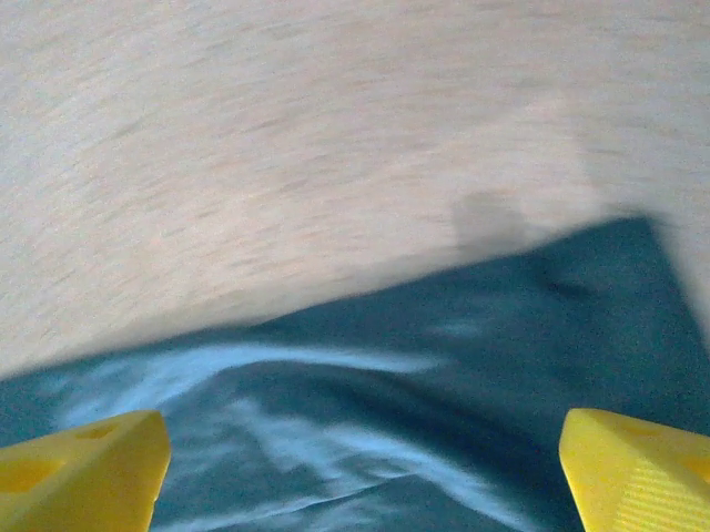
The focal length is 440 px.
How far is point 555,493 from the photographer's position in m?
0.183

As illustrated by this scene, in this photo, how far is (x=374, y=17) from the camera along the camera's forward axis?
0.189 m

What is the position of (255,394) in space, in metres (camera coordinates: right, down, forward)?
(-0.051, 0.063, 0.221)

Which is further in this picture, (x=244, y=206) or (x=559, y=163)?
(x=244, y=206)

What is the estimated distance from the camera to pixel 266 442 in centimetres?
22.2

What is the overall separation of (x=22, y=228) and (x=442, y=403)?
0.261m

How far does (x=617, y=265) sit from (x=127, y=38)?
0.260 meters

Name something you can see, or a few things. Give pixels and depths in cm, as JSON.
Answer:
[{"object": "slate-blue t-shirt", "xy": [466, 366], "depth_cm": 19.0}]

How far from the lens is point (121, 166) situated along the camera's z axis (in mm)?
234

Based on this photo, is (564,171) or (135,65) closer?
(564,171)

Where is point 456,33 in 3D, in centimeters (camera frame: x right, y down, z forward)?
(4.2, -9.9, 18.0)

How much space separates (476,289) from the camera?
0.187 m

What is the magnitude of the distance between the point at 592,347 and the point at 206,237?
0.610ft

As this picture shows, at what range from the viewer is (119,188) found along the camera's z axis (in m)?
0.235

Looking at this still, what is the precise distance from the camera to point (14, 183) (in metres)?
0.256

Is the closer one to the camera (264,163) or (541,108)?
(541,108)

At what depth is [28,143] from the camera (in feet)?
0.822

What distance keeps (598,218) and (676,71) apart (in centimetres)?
5.9
